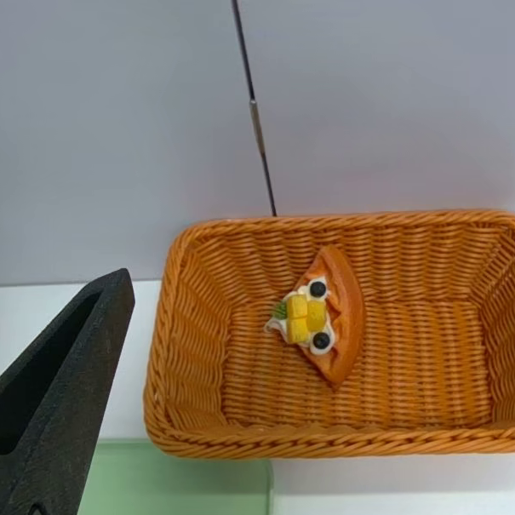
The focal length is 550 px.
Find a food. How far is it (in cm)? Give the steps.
Position in the image: (317, 317)
Opposite edges: (302, 352), (357, 283)
Apparent size = sqrt((357 - 302)**2 + (352 - 283)**2) = 88 px
Real size ~ 7.1 cm
Depth = focal length * real size / apparent size = 550 * 7.1 / 88 = 44.4 cm
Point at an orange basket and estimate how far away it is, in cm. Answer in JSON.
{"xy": [461, 384], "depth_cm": 45.7}
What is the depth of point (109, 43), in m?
0.331
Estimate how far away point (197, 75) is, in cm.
34.9
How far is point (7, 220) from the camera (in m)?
0.473
